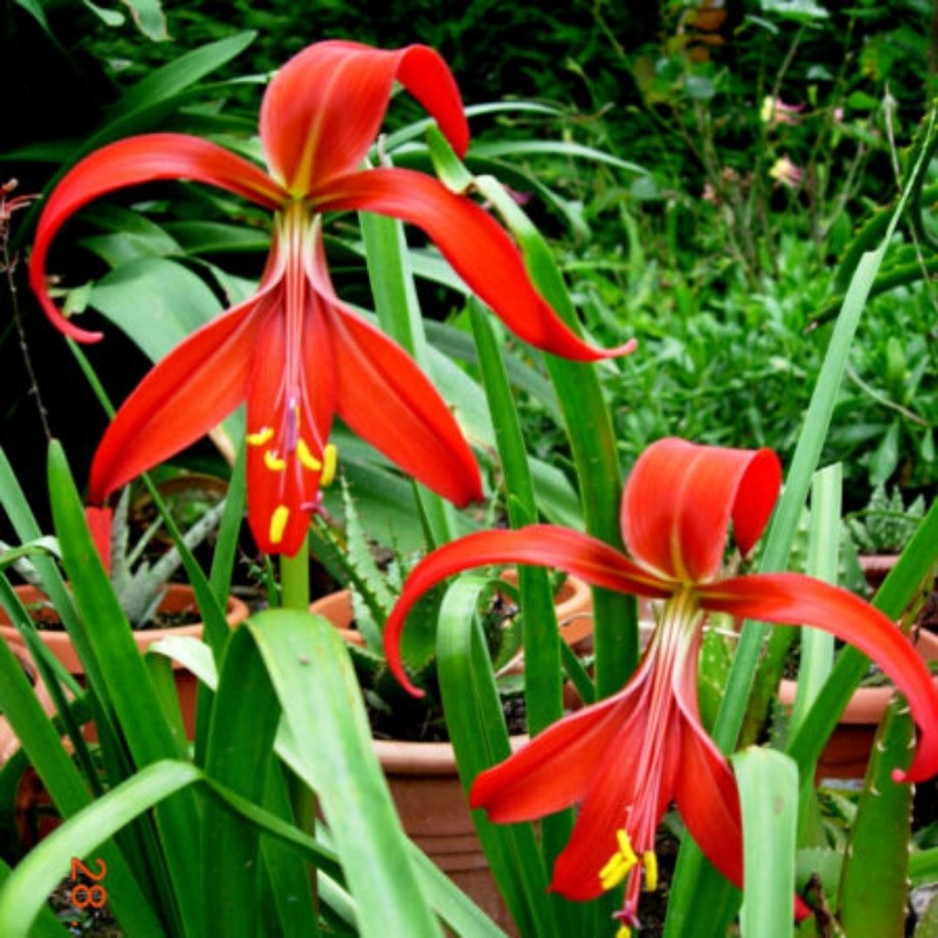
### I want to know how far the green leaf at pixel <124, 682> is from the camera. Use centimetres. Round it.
Roughly 51 centimetres

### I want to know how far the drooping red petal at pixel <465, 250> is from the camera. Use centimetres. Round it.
Roughly 44 centimetres

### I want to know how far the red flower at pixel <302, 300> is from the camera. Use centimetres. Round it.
Roughly 46 centimetres

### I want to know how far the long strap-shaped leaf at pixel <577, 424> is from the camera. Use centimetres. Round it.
Roughly 51 centimetres

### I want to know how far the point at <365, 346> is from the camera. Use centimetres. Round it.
Roughly 46 centimetres

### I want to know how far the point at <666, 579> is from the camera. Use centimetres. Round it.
Roughly 47 centimetres

